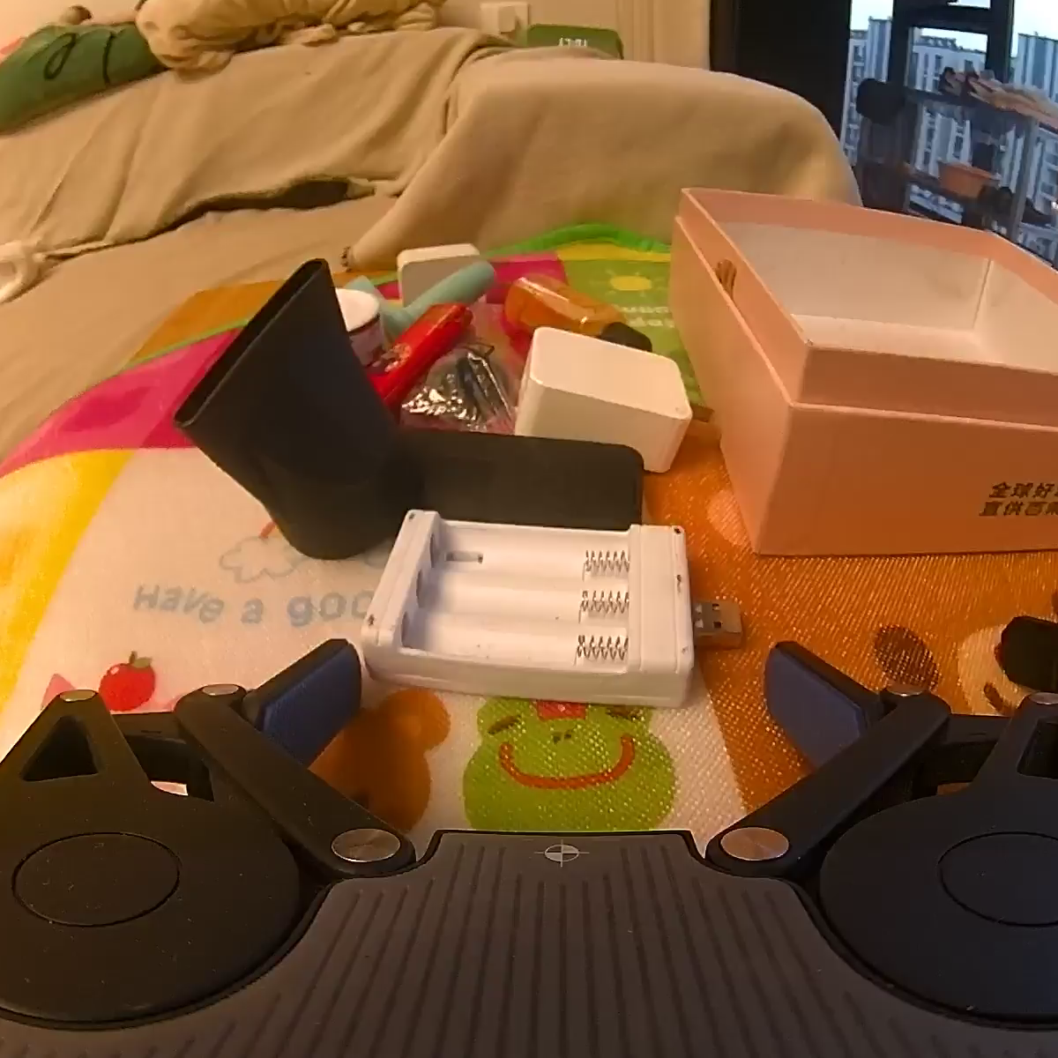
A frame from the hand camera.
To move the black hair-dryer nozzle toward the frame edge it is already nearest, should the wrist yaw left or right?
right

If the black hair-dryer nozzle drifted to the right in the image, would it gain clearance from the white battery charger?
no

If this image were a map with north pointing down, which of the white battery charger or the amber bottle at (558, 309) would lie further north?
the white battery charger

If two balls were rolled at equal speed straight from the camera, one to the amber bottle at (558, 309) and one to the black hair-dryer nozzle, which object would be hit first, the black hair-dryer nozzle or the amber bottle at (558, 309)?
the black hair-dryer nozzle

